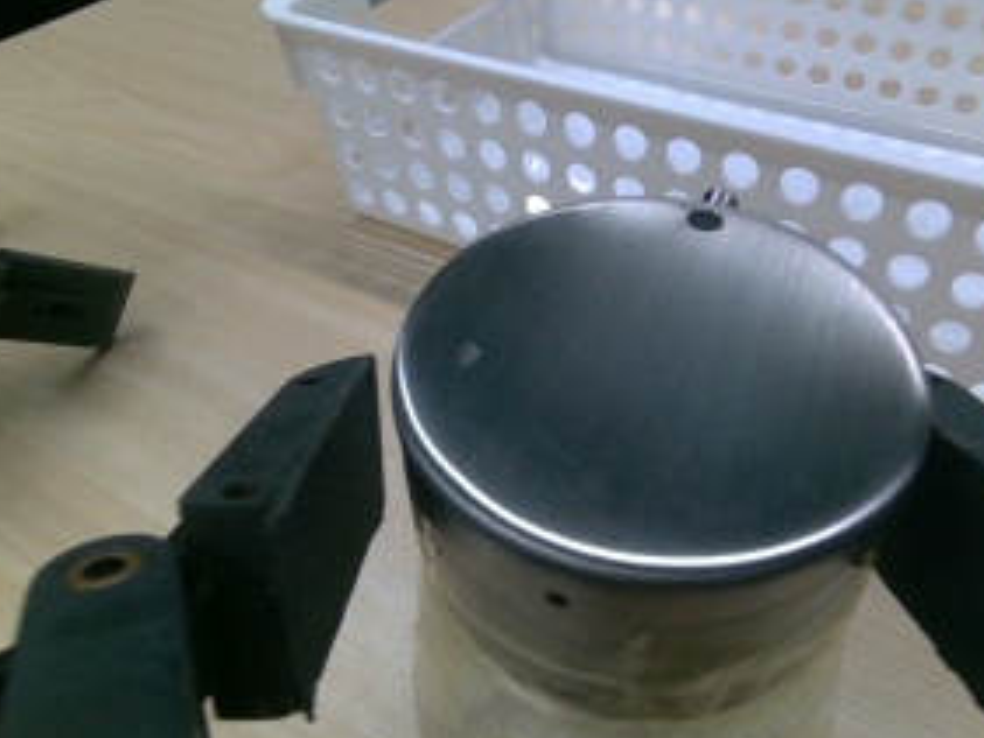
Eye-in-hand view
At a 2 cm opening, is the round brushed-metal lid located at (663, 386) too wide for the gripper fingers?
Yes.

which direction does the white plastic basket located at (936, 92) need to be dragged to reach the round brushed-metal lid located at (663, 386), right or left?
left

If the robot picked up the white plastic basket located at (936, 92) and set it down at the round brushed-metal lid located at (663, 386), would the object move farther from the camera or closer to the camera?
closer

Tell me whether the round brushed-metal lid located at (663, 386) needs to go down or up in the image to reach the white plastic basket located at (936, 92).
up

